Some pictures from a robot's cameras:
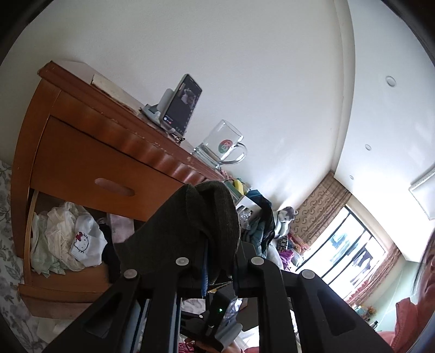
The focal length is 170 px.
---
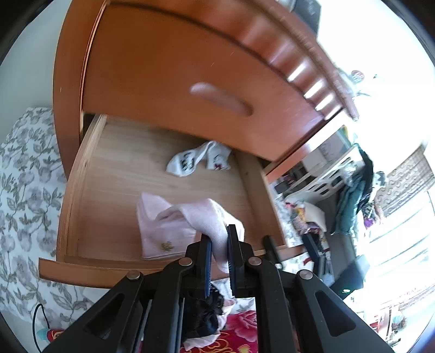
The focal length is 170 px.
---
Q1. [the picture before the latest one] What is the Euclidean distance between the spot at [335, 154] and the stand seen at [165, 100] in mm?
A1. The 3D distance between the spot at [335, 154] and the stand seen at [165, 100] comes to 3568 millimeters.

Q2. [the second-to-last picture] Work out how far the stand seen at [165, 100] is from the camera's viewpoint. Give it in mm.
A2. Seen from the camera, the stand seen at [165, 100] lies at a depth of 327 millimeters.

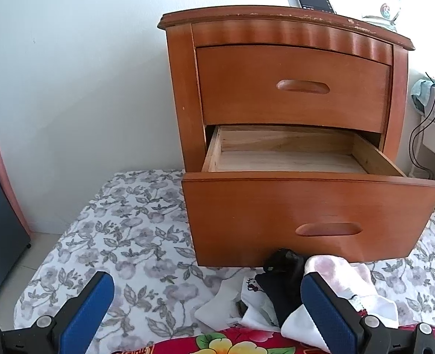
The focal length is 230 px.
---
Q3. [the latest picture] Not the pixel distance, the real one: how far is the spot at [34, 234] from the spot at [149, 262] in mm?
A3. The straight-line distance between the spot at [34, 234] and the spot at [149, 262] is 1384 millimeters.

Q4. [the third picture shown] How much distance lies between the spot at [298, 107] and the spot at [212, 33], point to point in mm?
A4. Measured in 3D, the distance from the spot at [298, 107] to the spot at [212, 33] is 200 millimeters.

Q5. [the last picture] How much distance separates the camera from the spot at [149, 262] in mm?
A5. The camera sees the spot at [149, 262] at a depth of 468 millimeters.

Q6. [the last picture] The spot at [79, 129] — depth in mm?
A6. From where the picture was taken, the spot at [79, 129] is about 840 millimeters away.

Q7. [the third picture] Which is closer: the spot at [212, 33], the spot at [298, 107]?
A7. When the spot at [212, 33] and the spot at [298, 107] are compared by distance to the camera, the closer is the spot at [212, 33].

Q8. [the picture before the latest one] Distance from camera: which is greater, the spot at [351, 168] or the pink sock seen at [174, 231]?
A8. Given the spot at [351, 168] and the pink sock seen at [174, 231], the farther one from the lens is the spot at [351, 168].

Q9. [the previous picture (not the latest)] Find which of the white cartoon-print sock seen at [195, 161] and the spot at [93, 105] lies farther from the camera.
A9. Of the white cartoon-print sock seen at [195, 161] and the spot at [93, 105], the more distant from the viewpoint is the white cartoon-print sock seen at [195, 161].

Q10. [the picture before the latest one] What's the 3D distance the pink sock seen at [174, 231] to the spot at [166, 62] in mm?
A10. The spot at [166, 62] lies at a distance from the pink sock seen at [174, 231] of about 175 millimeters.

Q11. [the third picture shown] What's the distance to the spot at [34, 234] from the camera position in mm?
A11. From where the picture was taken, the spot at [34, 234] is about 1191 millimeters away.

